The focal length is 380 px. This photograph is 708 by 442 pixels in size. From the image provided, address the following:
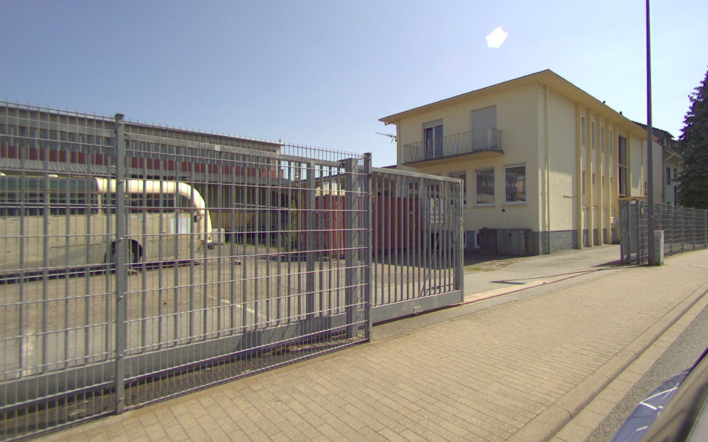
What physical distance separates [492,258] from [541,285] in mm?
7269

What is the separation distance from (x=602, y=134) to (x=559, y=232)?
7.66 m

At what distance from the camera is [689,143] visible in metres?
30.0

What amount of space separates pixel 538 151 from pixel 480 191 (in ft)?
18.5

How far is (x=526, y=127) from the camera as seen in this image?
16.5 m

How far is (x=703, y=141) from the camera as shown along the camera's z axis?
94.2ft

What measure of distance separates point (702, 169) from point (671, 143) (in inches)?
327

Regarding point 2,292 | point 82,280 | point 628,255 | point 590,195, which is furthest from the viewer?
point 590,195

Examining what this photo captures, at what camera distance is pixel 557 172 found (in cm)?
1731

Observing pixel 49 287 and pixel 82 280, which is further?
pixel 82 280

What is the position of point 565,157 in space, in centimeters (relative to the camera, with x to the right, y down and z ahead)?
(990, -285, 1791)

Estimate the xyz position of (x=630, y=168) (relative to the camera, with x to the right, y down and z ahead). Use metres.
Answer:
(18.15, -3.34, 25.22)

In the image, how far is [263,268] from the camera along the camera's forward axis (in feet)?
41.0

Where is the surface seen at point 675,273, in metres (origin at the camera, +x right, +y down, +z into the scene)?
(8.53, 1.34, 10.25)

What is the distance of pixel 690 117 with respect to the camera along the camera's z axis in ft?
99.8

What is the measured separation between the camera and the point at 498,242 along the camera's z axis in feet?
54.9

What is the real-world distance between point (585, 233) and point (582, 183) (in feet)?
8.57

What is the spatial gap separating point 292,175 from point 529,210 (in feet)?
48.6

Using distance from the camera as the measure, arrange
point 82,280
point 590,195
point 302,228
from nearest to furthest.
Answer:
point 302,228 → point 82,280 → point 590,195

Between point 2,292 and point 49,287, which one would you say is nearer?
point 2,292

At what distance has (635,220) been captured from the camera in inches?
538

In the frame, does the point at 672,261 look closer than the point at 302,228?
No

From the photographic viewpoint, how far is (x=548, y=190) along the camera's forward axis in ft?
54.4
